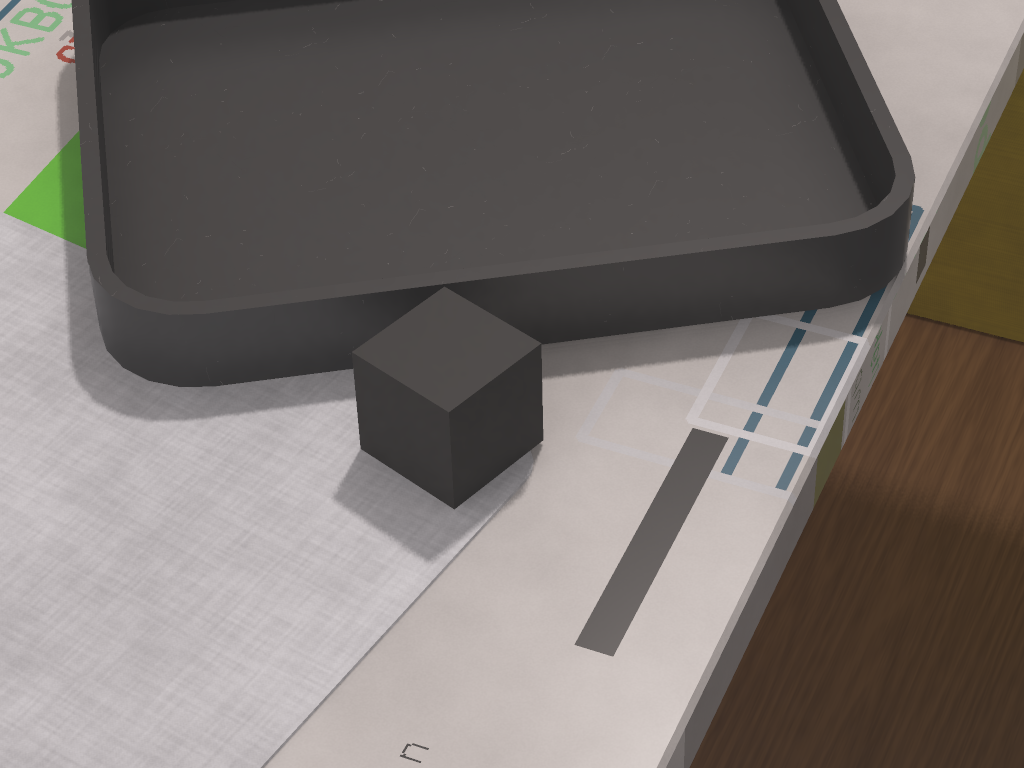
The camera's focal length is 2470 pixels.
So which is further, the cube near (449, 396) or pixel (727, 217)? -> Pixel (727, 217).
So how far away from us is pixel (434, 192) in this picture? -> 35.9 inches.
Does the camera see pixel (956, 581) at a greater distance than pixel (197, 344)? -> Yes.
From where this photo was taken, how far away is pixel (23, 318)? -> 34.2 inches.
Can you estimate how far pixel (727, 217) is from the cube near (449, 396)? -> 6.8 inches.
